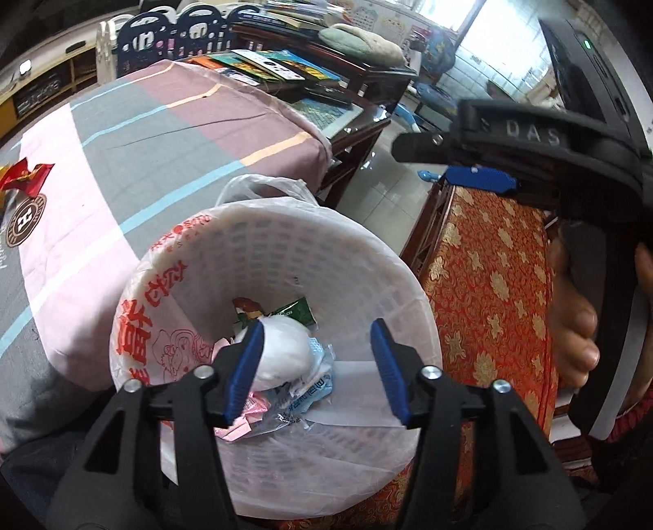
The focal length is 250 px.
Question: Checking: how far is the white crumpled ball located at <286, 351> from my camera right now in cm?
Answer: 21.7 cm

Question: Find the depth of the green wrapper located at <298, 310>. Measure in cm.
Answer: 34.6 cm

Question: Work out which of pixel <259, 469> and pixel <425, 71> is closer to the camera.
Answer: pixel <259, 469>

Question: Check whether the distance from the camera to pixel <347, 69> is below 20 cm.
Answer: no

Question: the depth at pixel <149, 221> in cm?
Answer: 19.7 cm

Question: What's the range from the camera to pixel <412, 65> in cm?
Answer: 129.6 cm

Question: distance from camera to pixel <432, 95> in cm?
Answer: 123.7 cm

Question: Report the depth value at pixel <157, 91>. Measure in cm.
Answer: 31.4 cm

